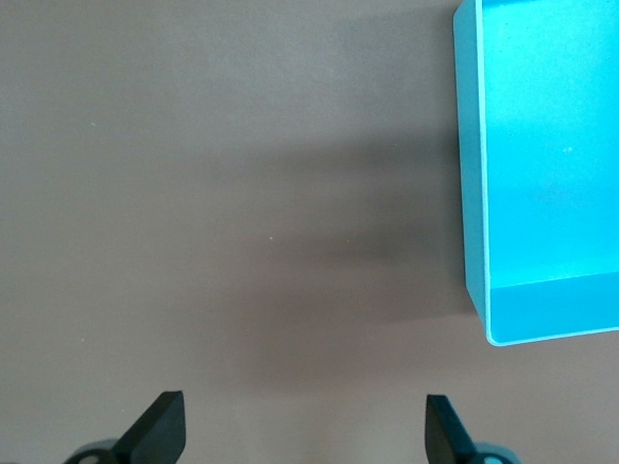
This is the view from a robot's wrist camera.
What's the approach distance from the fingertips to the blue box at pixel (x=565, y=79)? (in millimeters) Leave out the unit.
264
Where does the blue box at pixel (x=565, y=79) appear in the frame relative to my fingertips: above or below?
above
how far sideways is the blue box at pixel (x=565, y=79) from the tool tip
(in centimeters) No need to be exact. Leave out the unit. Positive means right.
+24
